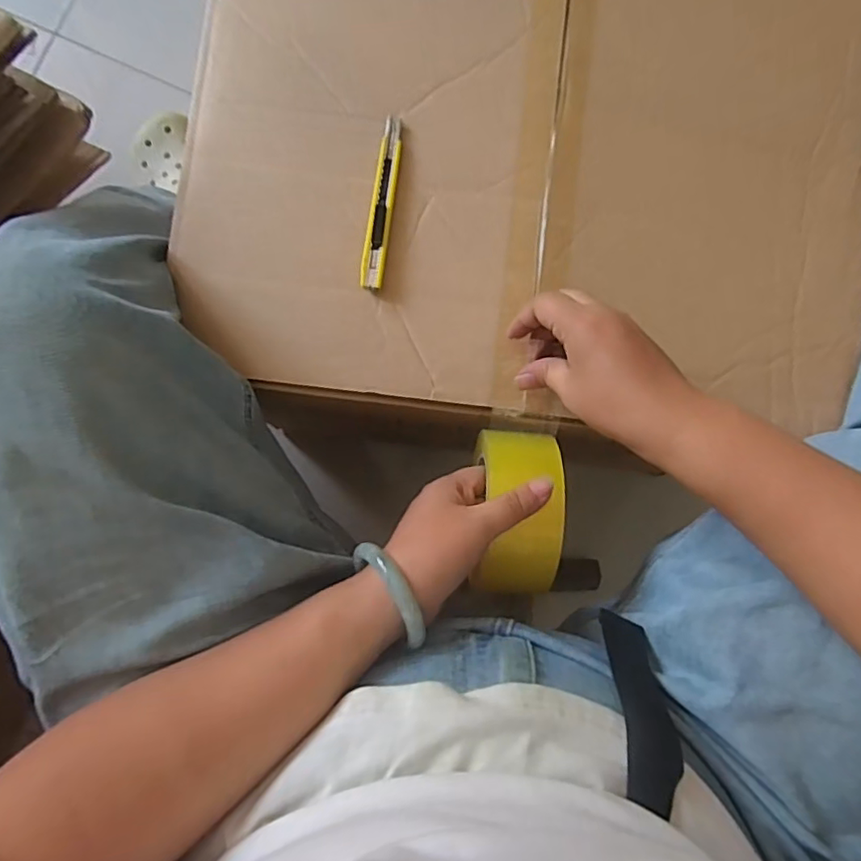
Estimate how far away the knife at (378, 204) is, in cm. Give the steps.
Opposite edges: (394, 117), (368, 291)
Real size across the view ≈ 12.7 cm
Apparent size = √((394 - 368)² + (291 - 117)²) = 176 px
Focal length ≈ 590 px
Depth = focal length × real size / apparent size = 590 × 12.7 / 176 = 42.6 cm
